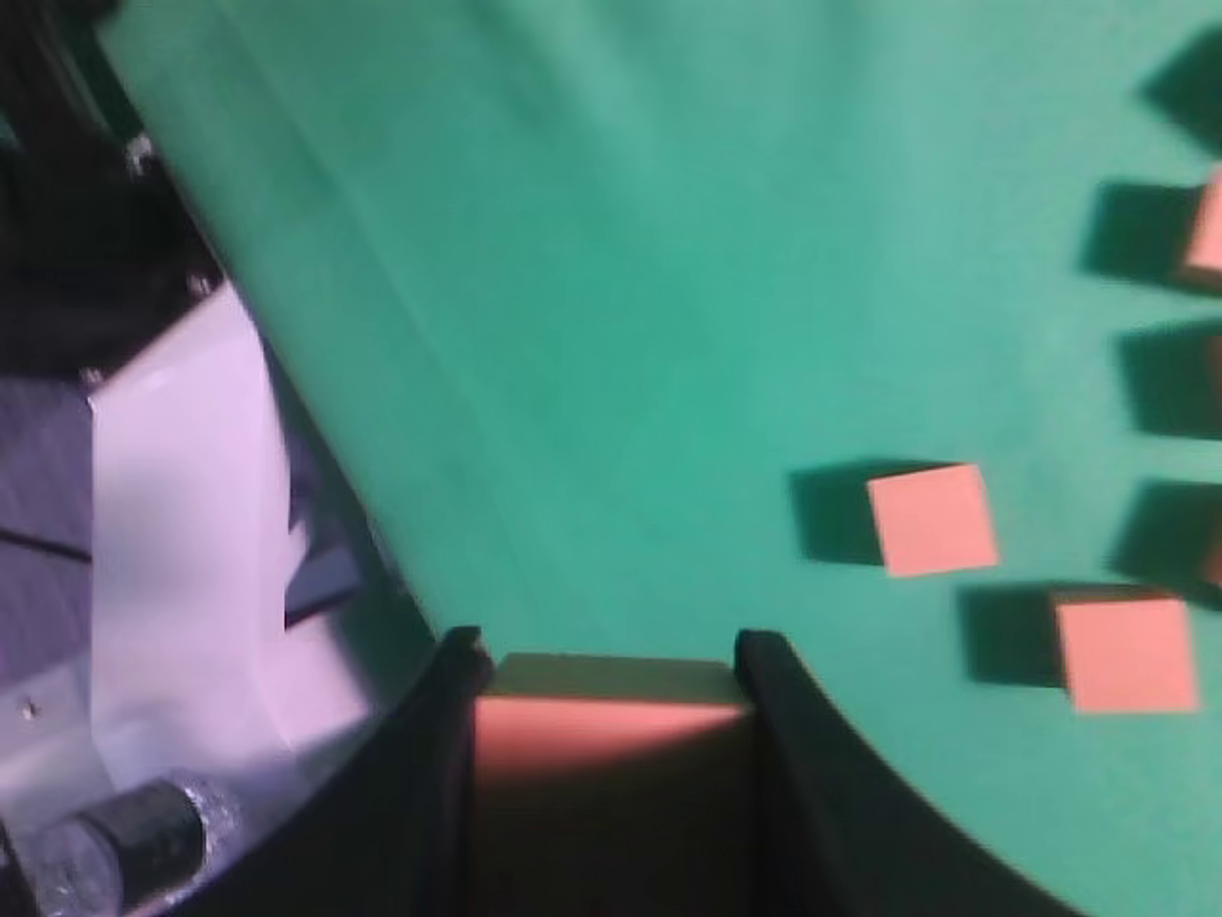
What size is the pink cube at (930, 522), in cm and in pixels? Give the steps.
Actual size: about 3.2 cm
Endpoints: (879, 531), (988, 513)
Size in the image = sqrt((988 - 879)^2 + (531 - 513)^2) = 110 px
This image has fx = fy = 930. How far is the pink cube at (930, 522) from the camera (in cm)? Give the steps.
Depth = focal length * actual size / size in the image = 930 * 3.2 / 110 = 27.1 cm
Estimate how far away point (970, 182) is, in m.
0.312
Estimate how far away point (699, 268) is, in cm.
34.2
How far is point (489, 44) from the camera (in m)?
0.380
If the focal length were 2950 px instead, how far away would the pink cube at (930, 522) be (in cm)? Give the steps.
Depth = focal length * actual size / size in the image = 2950 * 3.2 / 110 = 85.8 cm
